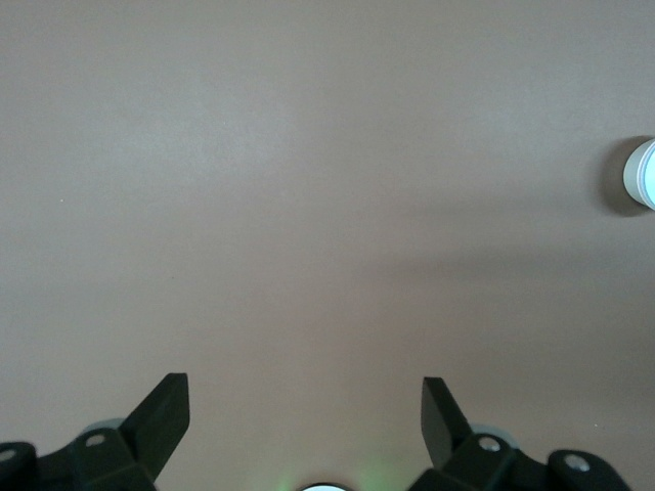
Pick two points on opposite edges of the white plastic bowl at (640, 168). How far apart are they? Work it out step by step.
Real size ≈ 8.2 cm
Edges: (639, 146), (639, 202)
Size in pixels = 202 − 146 = 56 px
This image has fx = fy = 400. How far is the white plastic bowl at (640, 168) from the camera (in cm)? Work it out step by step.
Distance = focal length × real size / size in pixels = 400 × 8.2 / 56 = 58.6 cm
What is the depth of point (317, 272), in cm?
62.6
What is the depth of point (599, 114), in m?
0.576
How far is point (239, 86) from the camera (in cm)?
57.4
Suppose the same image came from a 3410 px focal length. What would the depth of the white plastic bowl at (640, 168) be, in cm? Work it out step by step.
Distance = focal length × real size / size in pixels = 3410 × 8.2 / 56 = 499.3 cm
